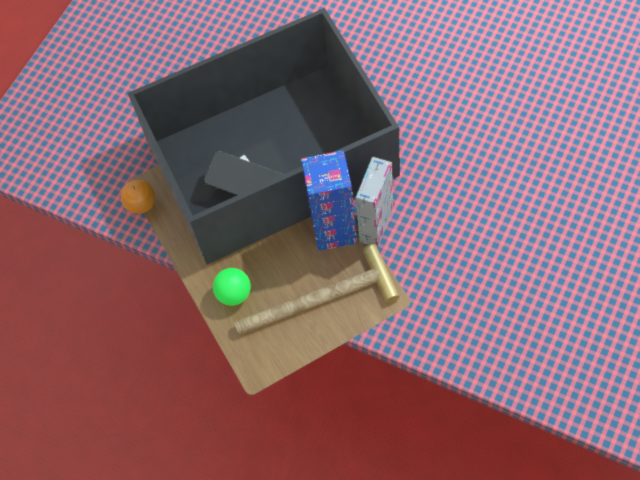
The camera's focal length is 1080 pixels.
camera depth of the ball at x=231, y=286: 1.88 metres.
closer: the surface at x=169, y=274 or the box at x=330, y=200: The box at x=330, y=200.
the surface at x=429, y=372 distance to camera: 1.85 metres.
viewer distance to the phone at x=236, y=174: 1.99 metres.
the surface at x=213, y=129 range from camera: 2.11 metres.
